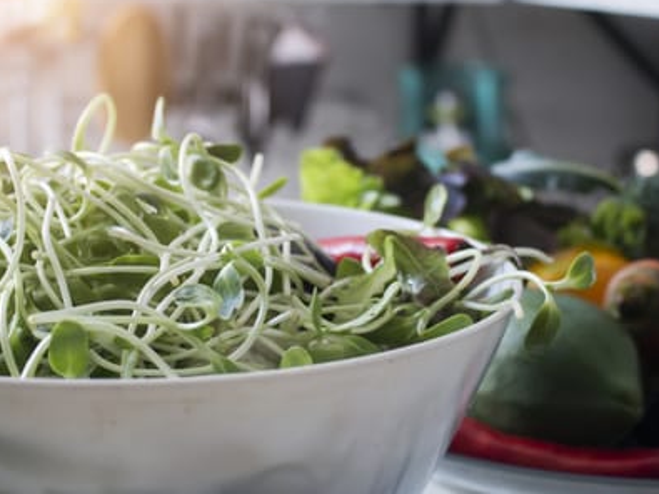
Camera-wise, pixel (299,411) or pixel (621,398), which is closer? Answer: Pixel (299,411).
In this picture, how far from the camera is the green squash? Answer: 90.7 centimetres.
Between the leafy green vegetable at (339,181) and pixel (17,65), what's closest to the camera? Answer: The leafy green vegetable at (339,181).
How far does the camera sit from pixel (446,396)? Answer: 76.8 centimetres.
Let me check the distance from the green squash at (564,379) to the leafy green vegetable at (339,181). Answer: 30.8 centimetres.
